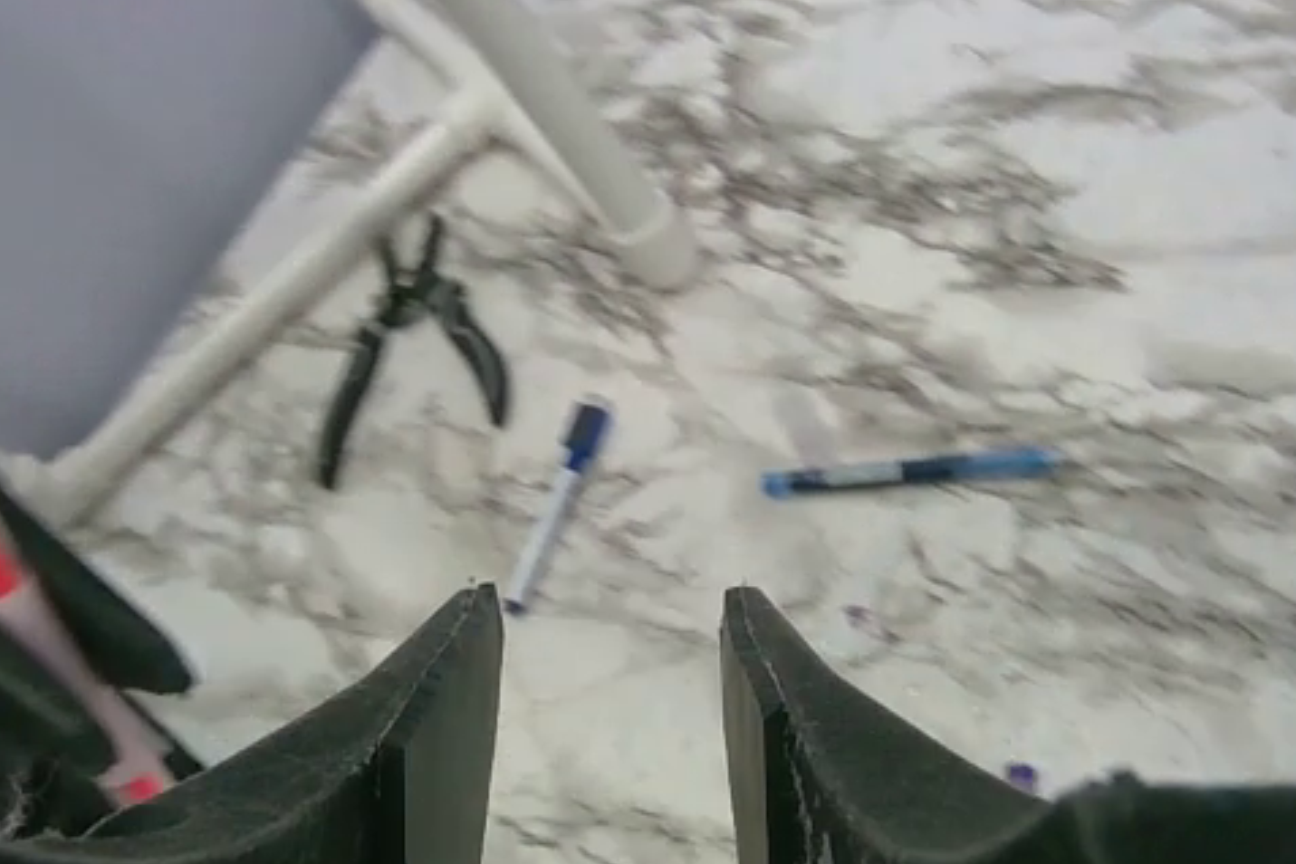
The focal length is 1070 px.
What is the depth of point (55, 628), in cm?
17.4
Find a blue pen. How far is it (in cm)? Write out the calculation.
Location: (590, 419)
Endpoints: (510, 608), (597, 404)
Span in the image = √((597 - 510)² + (608 - 404)²) = 222 px
True span ≈ 10.4 cm
Depth = focal length × true span / span in the image = 1070 × 10.4 / 222 = 50.1 cm
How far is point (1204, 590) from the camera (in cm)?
36.6
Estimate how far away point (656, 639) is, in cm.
45.0
